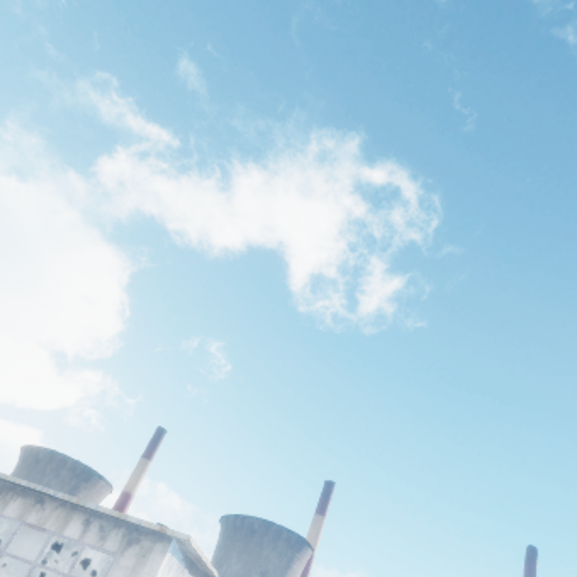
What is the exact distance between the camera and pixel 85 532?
54.0 ft

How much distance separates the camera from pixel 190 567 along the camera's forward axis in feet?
64.8

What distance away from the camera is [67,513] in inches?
663

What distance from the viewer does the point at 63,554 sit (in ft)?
89.6

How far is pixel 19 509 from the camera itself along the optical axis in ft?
55.4

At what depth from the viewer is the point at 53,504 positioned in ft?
55.9
